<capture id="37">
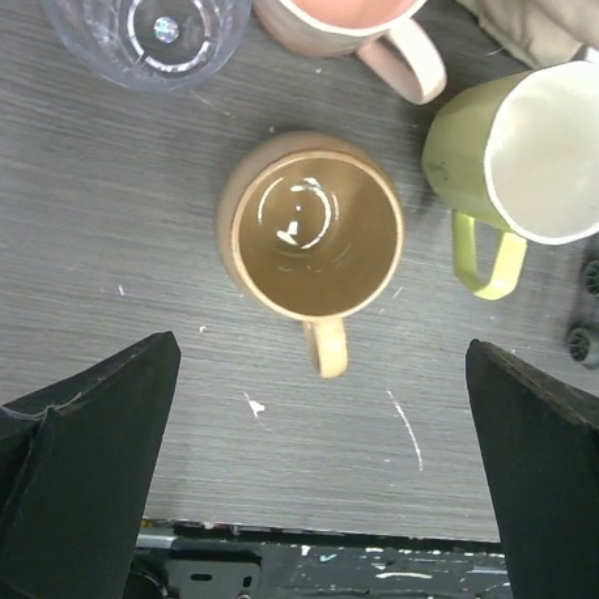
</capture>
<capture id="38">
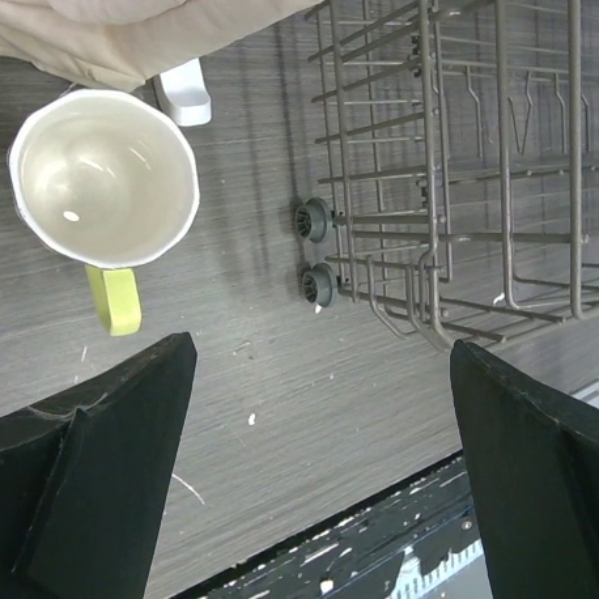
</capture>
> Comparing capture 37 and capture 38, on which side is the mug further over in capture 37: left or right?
right
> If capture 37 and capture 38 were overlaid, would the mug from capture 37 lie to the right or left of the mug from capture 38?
right
